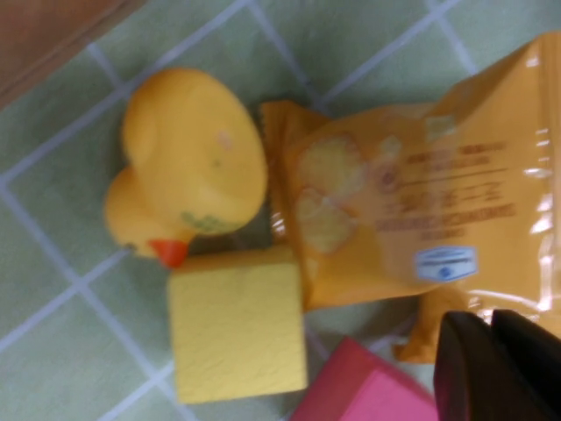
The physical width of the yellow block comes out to 4 centimeters.
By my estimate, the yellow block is 15 centimeters from the camera.
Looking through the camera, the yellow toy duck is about 14 centimeters away.
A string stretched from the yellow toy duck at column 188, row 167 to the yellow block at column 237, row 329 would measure 5 centimeters.
